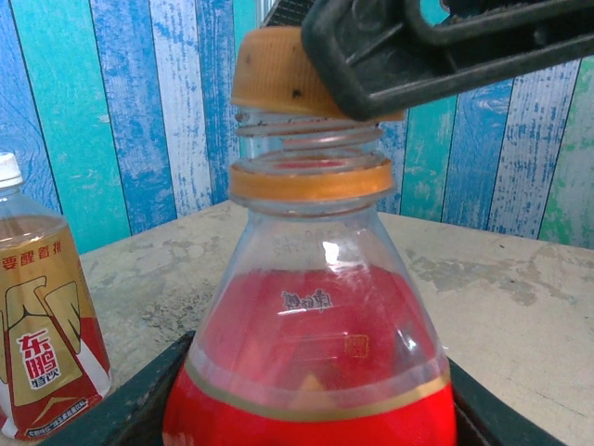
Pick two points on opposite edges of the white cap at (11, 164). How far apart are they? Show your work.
Physical span: about 2.0 cm
Opposite edges: (11, 152), (11, 185)
Apparent span = 185 - 152 = 33 px
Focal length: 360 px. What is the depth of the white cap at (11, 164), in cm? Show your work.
Distance = focal length * physical span / apparent span = 360 * 2.0 / 33 = 21.8 cm
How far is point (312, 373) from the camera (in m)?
0.054
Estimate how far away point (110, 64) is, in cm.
51.9
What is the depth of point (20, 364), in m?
0.214
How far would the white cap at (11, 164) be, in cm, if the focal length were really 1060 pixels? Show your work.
Distance = focal length * physical span / apparent span = 1060 * 2.0 / 33 = 64.2 cm
